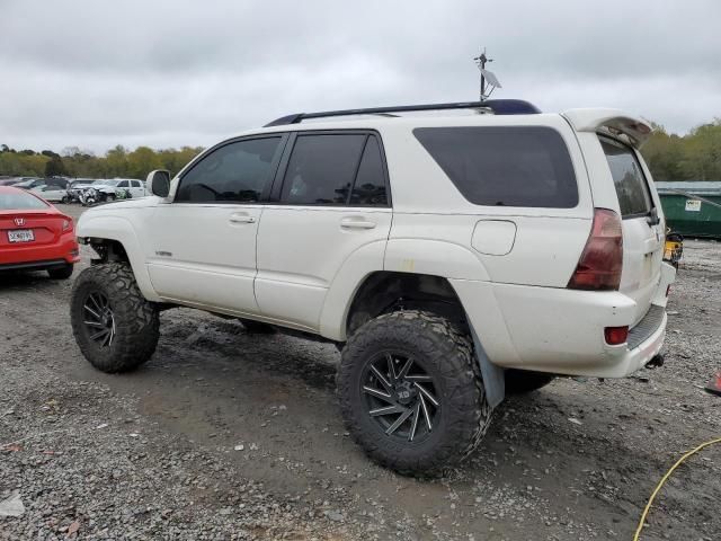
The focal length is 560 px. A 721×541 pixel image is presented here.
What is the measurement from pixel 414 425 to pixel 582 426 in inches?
58.6

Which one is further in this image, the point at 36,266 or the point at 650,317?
the point at 36,266

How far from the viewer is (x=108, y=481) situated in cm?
299

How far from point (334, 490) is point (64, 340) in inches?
149

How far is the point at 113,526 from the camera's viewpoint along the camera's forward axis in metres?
2.63

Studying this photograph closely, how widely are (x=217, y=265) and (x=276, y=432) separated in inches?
47.0

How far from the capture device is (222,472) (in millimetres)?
3109

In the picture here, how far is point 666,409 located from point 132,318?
13.4 ft

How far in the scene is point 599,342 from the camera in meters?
2.55

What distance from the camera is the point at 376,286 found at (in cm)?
332

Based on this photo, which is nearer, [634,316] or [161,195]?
[634,316]

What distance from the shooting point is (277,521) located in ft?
8.90

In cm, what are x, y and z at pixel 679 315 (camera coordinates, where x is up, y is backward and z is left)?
(-58, -721, -413)

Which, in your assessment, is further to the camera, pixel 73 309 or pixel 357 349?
pixel 73 309

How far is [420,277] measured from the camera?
3121 millimetres

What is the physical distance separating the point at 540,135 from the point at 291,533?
2.26 metres

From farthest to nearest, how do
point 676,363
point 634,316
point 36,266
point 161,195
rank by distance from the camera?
point 36,266, point 676,363, point 161,195, point 634,316

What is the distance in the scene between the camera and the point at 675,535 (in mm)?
2674

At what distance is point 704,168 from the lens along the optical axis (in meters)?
50.6

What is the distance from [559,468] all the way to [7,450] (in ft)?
10.7

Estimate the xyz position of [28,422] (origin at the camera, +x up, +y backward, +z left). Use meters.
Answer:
(-1.00, -3.68, 2.19)

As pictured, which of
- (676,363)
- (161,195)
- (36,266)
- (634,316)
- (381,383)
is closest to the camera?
(634,316)

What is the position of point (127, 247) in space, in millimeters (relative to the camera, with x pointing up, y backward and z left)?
(182, -4395, 1834)
